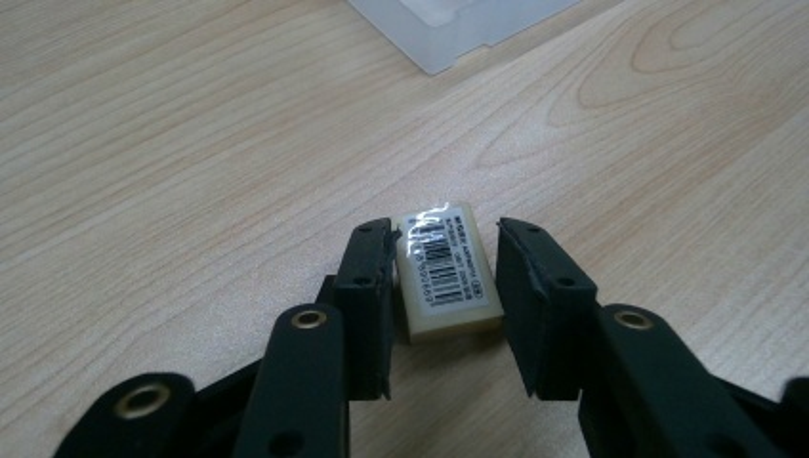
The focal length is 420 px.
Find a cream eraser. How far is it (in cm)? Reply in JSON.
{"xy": [451, 298], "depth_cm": 8.8}
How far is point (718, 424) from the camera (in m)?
0.047
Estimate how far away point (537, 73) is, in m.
0.152
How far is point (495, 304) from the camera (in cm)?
8.8
